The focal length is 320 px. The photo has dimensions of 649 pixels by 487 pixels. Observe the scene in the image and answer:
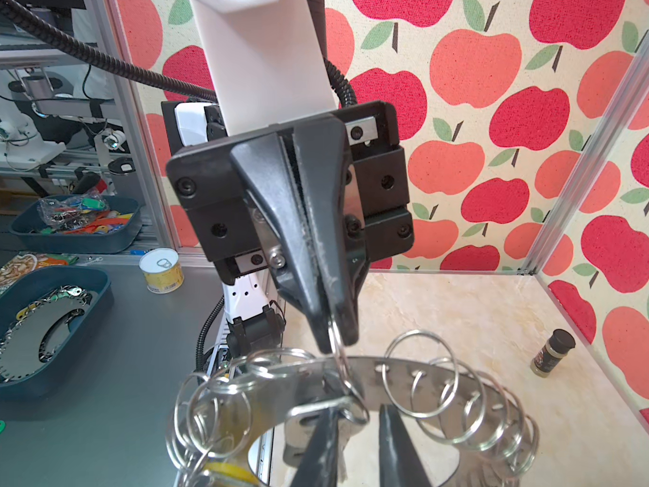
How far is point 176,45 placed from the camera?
61.5 centimetres

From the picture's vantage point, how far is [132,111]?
26.20 inches

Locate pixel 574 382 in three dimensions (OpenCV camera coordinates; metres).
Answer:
(0.534, 0.277, 0.627)

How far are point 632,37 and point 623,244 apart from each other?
401 mm

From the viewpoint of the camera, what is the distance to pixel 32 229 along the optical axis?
857mm

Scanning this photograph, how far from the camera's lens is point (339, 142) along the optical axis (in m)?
0.118

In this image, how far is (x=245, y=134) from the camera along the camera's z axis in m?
0.139

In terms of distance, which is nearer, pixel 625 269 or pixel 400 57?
pixel 400 57

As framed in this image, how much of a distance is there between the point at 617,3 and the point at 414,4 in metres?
0.394

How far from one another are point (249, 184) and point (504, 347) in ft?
2.488

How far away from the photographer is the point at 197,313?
0.723m

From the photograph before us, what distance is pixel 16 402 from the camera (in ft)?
1.887

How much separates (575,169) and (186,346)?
97.5 centimetres

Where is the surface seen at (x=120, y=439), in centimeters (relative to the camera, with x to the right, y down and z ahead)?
(-31.3, 28.5, 53.7)

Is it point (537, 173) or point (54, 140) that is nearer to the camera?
point (537, 173)

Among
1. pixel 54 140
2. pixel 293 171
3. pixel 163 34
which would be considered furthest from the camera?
pixel 54 140

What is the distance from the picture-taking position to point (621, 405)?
0.589 m

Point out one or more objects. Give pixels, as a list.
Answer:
- small silver key (303, 420)
- disc (400, 372)
- yellow-tagged key (231, 483)
